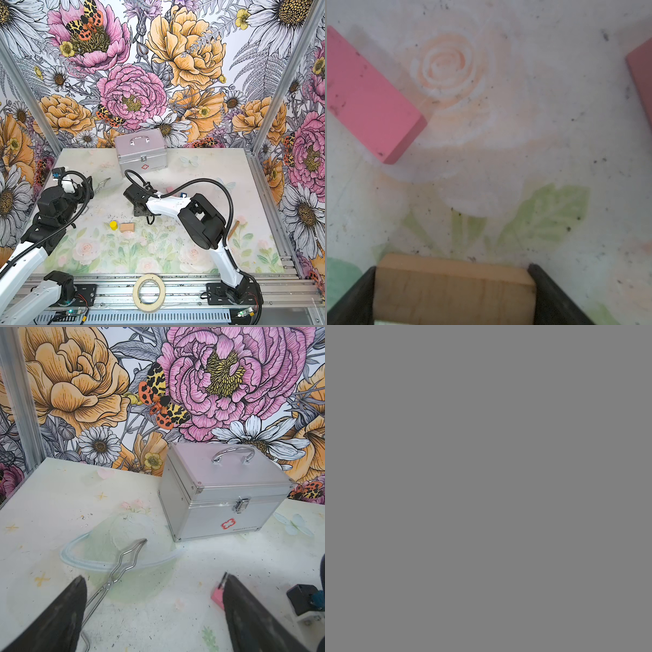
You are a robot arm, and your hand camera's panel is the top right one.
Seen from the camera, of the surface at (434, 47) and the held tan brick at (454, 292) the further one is the surface at (434, 47).
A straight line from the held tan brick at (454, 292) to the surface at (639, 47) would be fifteen centimetres long.
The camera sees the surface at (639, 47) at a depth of twelve centimetres.
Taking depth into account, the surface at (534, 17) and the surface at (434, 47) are six centimetres apart.
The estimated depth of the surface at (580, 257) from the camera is eleven centimetres.
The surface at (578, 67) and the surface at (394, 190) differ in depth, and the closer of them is the surface at (394, 190).
